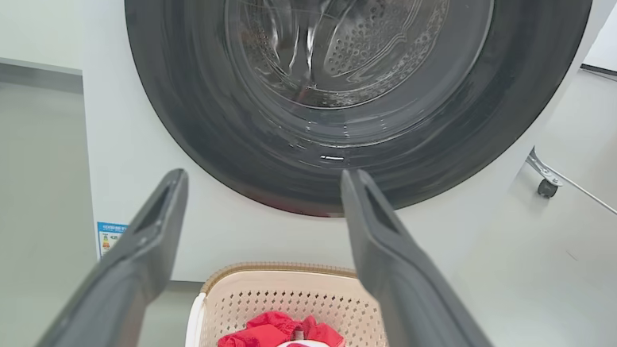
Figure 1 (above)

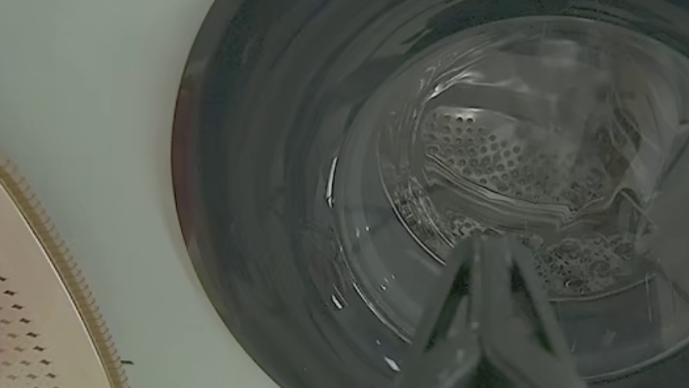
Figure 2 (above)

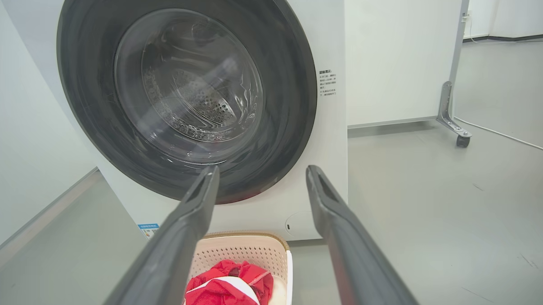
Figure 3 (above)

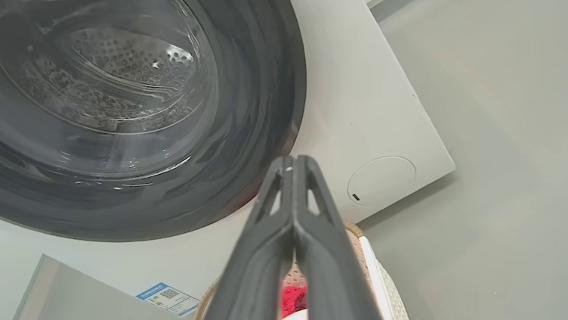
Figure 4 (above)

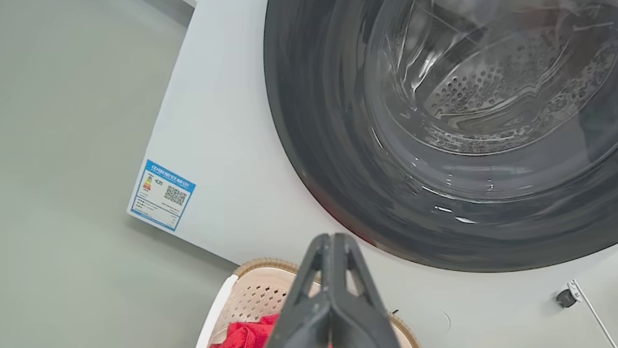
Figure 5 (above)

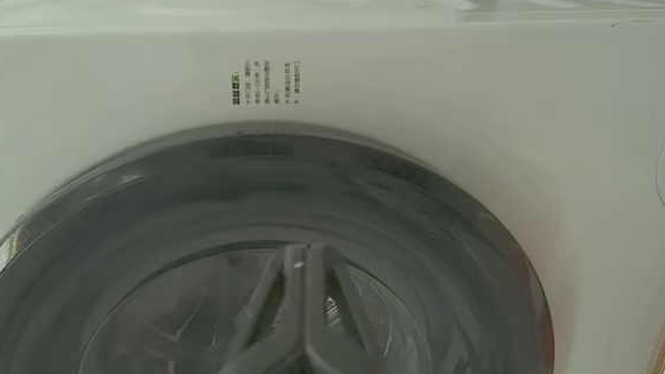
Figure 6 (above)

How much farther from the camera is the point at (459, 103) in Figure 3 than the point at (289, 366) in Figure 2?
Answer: 29.3 in
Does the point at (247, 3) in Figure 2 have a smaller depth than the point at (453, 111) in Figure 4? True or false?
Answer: True
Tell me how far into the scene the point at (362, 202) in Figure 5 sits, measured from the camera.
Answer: 19.7 in
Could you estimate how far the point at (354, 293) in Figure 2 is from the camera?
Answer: 20.3 in
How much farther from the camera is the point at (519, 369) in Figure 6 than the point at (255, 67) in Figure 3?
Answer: 2.6 in
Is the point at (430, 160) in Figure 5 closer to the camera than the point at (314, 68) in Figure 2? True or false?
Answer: False
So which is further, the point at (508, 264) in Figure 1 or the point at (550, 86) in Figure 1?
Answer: The point at (508, 264) in Figure 1
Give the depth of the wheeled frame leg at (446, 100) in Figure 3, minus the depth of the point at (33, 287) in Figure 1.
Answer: 16.0 in
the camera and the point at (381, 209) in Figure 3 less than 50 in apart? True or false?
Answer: True
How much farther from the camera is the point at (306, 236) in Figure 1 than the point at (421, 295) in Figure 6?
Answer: 6.1 in
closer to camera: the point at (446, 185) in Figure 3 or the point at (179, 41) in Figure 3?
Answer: The point at (179, 41) in Figure 3
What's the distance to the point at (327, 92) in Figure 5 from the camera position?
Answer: 17.6 in
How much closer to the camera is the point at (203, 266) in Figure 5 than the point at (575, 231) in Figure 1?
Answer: 22.4 in
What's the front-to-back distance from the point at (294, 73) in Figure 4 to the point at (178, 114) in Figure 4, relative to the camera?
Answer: 2.8 in
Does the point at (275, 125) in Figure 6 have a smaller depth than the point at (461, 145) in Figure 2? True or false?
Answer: True
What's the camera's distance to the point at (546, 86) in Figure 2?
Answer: 16.9 in
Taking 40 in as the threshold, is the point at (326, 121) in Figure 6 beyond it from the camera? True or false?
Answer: False
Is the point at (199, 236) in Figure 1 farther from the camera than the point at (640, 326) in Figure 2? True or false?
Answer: True
